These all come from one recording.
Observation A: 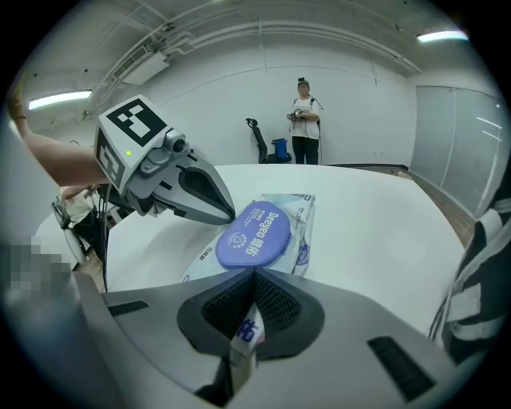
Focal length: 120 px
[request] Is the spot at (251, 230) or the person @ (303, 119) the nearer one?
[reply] The spot at (251, 230).
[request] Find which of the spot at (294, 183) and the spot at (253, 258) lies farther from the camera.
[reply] The spot at (294, 183).
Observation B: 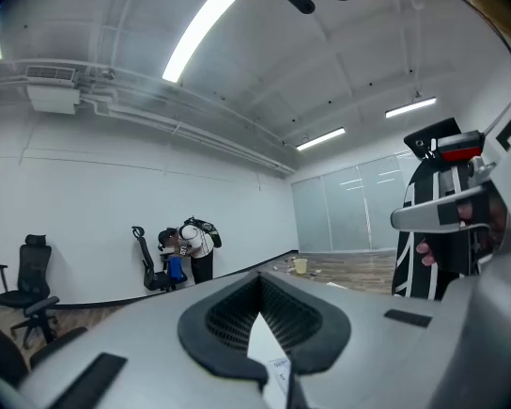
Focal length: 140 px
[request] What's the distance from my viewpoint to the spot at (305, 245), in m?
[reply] Approx. 4.716 m.
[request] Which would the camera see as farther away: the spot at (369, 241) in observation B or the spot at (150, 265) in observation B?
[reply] The spot at (369, 241) in observation B.
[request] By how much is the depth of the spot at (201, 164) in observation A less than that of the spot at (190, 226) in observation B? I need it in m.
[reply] 1.854 m.
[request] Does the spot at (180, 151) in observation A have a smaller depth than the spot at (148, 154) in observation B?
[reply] Yes.
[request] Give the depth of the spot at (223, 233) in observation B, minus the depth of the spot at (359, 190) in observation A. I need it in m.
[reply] 2.834 m.
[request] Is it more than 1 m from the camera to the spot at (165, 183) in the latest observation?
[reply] Yes.
